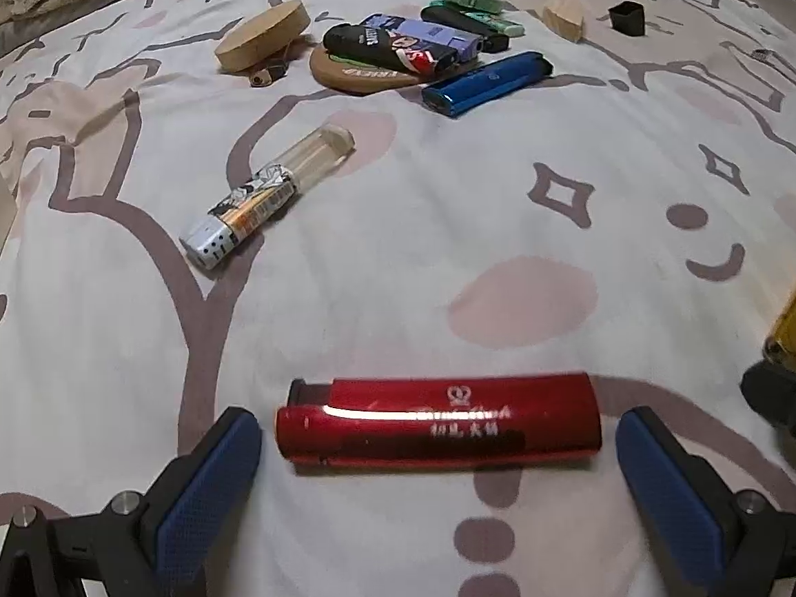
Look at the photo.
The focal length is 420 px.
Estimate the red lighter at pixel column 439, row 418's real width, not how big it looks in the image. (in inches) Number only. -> 0.9
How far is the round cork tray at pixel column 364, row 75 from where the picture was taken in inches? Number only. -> 7.6
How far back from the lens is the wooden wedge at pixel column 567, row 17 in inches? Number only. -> 9.7
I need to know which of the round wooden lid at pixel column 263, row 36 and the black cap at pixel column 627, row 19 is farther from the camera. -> black cap
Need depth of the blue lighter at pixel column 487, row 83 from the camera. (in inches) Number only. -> 7.4
